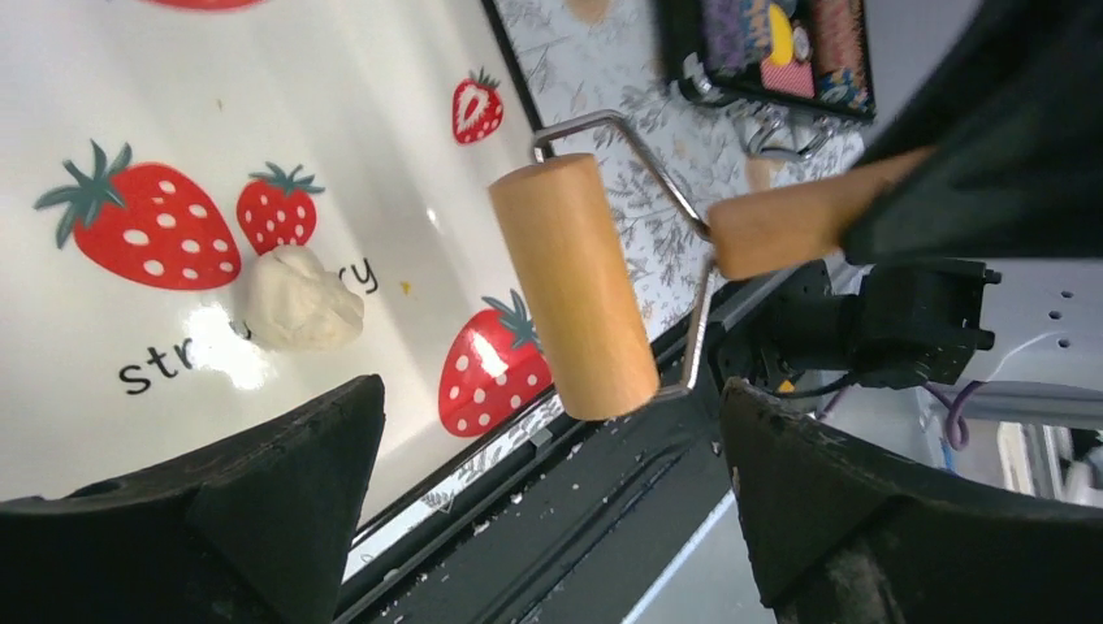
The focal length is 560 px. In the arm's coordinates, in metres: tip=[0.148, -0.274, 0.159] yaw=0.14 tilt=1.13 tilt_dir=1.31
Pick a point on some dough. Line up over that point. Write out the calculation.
Dough: at (305, 312)
Spot straight below the gripper: (353, 383)
Error right in the picture ≈ -0.031 m
Error up in the picture ≈ 0.028 m
Picture right, in the arm's axes = (cos(yaw), sin(yaw)) = (cos(0.14), sin(0.14)) = (0.990, 0.140)
Picture up, in the arm's axes = (-sin(yaw), cos(yaw)) = (-0.140, 0.990)
Move = error right * picture right + error up * picture up = -0.031 * (0.990, 0.140) + 0.028 * (-0.140, 0.990) = (-0.035, 0.023) m
New position = tip + move = (0.148, -0.274) + (-0.035, 0.023) = (0.113, -0.251) m
Distance to move = sqrt((-0.035)^2 + 0.023^2) = 0.042 m
Lined up to begin with (within 0.02 m)? 0.042 >= 0.02, so no
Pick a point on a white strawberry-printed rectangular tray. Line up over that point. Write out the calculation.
White strawberry-printed rectangular tray: at (228, 129)
Spot straight below the gripper: (353, 383)
Error right in the picture ≈ -0.059 m
Error up in the picture ≈ 0.105 m
Picture right, in the arm's axes = (cos(yaw), sin(yaw)) = (cos(0.14), sin(0.14)) = (0.990, 0.140)
Picture up, in the arm's axes = (-sin(yaw), cos(yaw)) = (-0.140, 0.990)
Move = error right * picture right + error up * picture up = -0.059 * (0.990, 0.140) + 0.105 * (-0.140, 0.990) = (-0.073, 0.096) m
New position = tip + move = (0.148, -0.274) + (-0.073, 0.096) = (0.075, -0.178) m
Distance to move = sqrt((-0.073)^2 + 0.096^2) = 0.121 m
Lined up to begin with (within 0.02 m)? 0.121 >= 0.02, so no
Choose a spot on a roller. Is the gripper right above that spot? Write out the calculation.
Roller: at (771, 230)
Spot straight below the gripper: (353, 383)
Error right in the picture ≈ 0.077 m
Error up in the picture ≈ 0.052 m
Picture right, in the arm's axes = (cos(yaw), sin(yaw)) = (cos(0.14), sin(0.14)) = (0.990, 0.140)
Picture up, in the arm's axes = (-sin(yaw), cos(yaw)) = (-0.140, 0.990)
Move = error right * picture right + error up * picture up = 0.077 * (0.990, 0.140) + 0.052 * (-0.140, 0.990) = (0.069, 0.062) m
New position = tip + move = (0.148, -0.274) + (0.069, 0.062) = (0.217, -0.212) m
Distance to move = sqrt(0.069^2 + 0.062^2) = 0.093 m
Lined up (within 0.02 m)? 0.093 >= 0.02, so no
